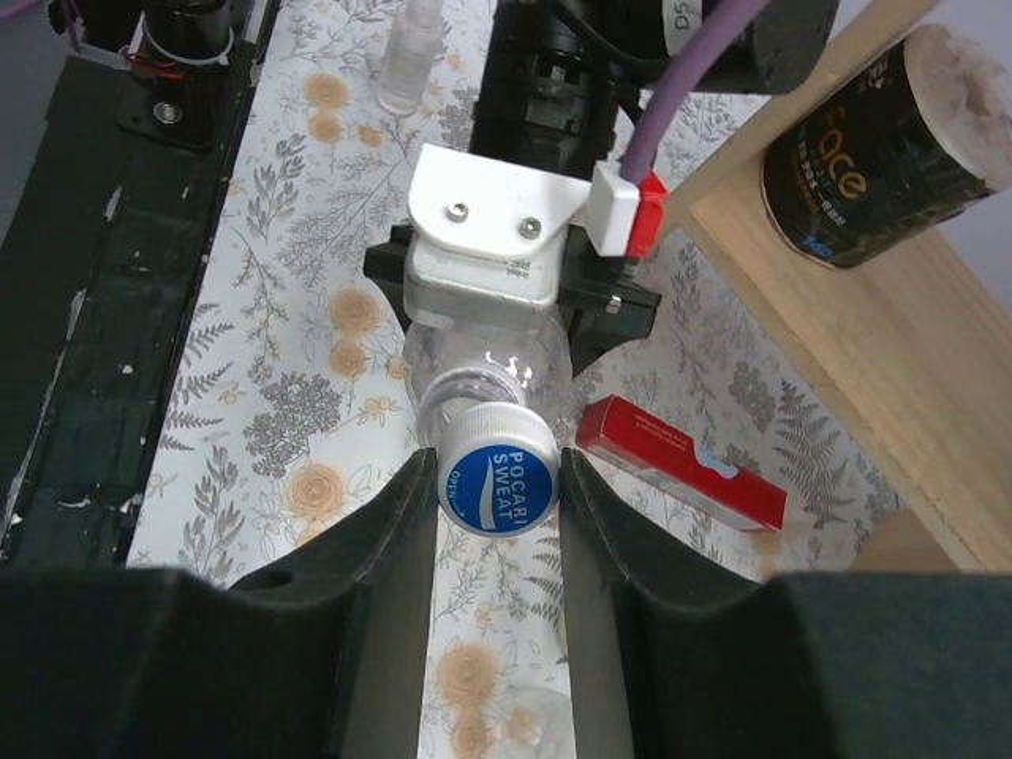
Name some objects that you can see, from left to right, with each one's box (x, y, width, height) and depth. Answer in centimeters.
- black cylindrical container: [470, 0, 148, 179], 21.9 cm
- red box: [576, 395, 210, 136], 50.2 cm
- black cylindrical container: [599, 0, 239, 95], 18.5 cm
- wooden shelf: [678, 157, 334, 414], 40.8 cm
- black cylindrical container: [762, 25, 250, 242], 30.8 cm

